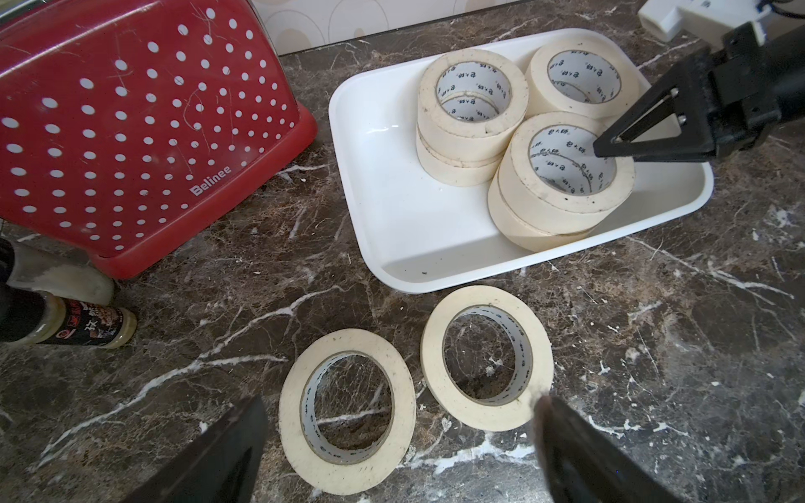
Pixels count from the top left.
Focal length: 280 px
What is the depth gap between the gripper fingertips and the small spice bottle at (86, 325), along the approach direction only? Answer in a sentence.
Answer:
Along where the gripper points, the separation between its tips and the small spice bottle at (86, 325) is 13.3 centimetres.
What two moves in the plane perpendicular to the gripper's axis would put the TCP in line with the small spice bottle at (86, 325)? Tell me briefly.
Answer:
You'd move 27.9 centimetres left and 8.0 centimetres down.
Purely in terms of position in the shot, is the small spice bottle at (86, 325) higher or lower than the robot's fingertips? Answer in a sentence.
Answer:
In the shot, the small spice bottle at (86, 325) appears higher than the robot's fingertips.
